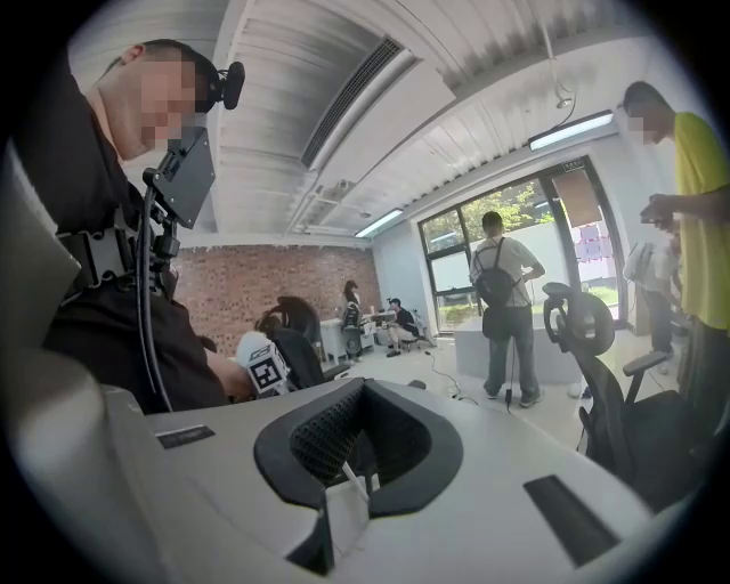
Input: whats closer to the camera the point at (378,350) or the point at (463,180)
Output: point at (463,180)
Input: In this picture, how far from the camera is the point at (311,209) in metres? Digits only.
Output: 4.08
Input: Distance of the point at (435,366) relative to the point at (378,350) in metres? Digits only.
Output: 2.08
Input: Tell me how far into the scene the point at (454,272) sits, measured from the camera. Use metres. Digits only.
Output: 4.45
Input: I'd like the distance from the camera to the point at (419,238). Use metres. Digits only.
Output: 5.06
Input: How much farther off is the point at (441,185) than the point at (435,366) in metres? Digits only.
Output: 0.67
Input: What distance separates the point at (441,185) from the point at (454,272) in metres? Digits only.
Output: 2.35
